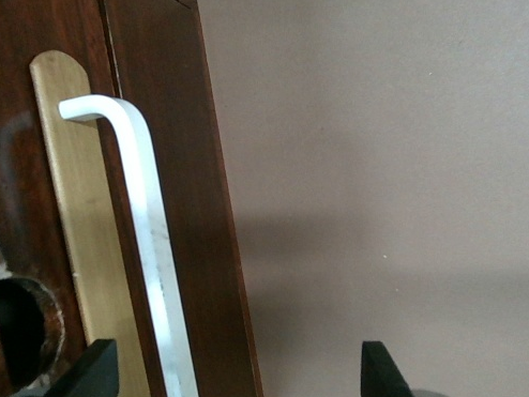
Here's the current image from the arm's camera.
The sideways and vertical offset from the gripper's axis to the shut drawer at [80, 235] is 6.4 cm left and 5.1 cm up.
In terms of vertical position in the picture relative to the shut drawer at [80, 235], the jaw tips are further down.
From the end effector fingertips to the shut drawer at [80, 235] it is 8.2 cm.
